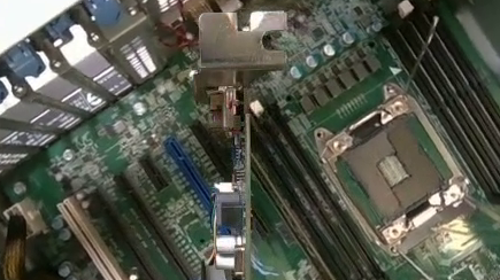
**Width across the CPU socket, please. Use cm.**
7.8 cm

